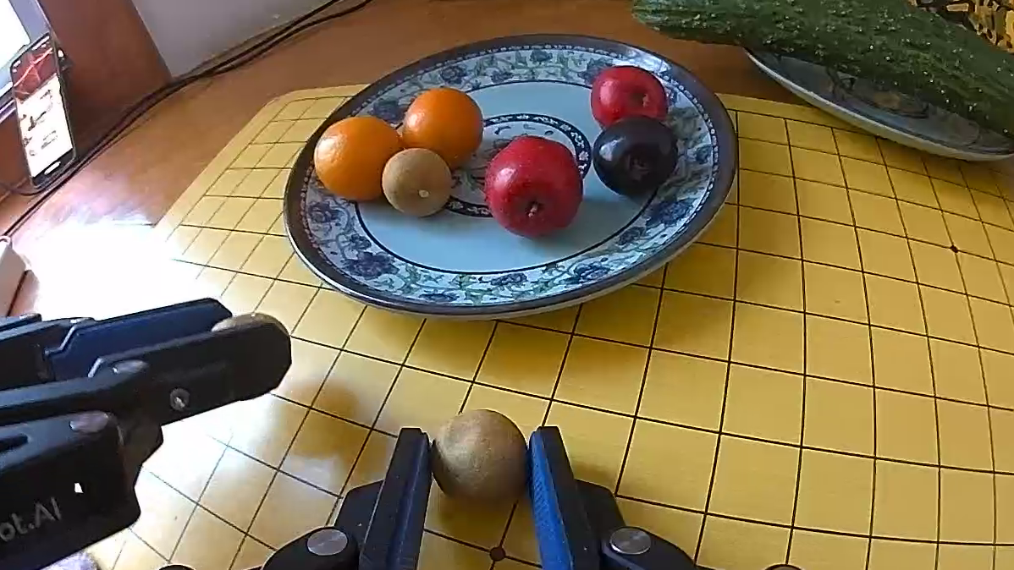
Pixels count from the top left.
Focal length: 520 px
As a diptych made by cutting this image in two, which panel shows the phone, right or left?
Left
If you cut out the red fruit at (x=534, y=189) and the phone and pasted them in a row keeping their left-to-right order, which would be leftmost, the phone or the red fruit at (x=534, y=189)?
The phone
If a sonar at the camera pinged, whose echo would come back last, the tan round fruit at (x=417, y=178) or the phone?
The phone
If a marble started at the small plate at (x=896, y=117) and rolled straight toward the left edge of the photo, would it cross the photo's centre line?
Yes
